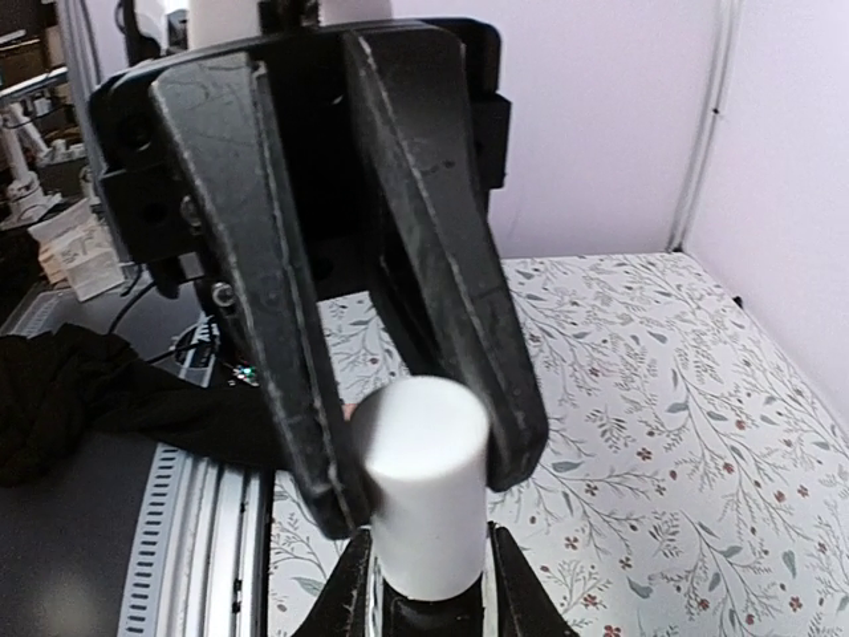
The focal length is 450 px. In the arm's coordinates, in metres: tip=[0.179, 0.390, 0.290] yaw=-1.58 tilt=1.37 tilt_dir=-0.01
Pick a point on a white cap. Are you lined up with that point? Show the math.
White cap: pixel (422, 427)
Going straight down, the gripper lands at: (431, 547)
Offset right in the image: about -0.001 m
Offset up in the image: about -0.014 m, ignoring height (the point only appears above the landing spot because of the viewpoint)
Image right, in the arm's axes = (cos(yaw), sin(yaw)) = (cos(-1.58), sin(-1.58)) = (-0.009, -1.000)
Image up, in the arm's axes = (-sin(yaw), cos(yaw)) = (1.000, -0.009)
Move = offset right * image right + offset up * image up = -0.001 * (-0.009, -1.000) + (-0.014) * (1.000, -0.009) = (-0.014, 0.001) m
New position = tip + move = (0.179, 0.390) + (-0.014, 0.001) = (0.165, 0.391) m
Length of the move = sqrt((-0.014)^2 + 0.001^2) = 0.014 m
Lined up (within 0.02 m)? 0.014 < 0.02, so yes
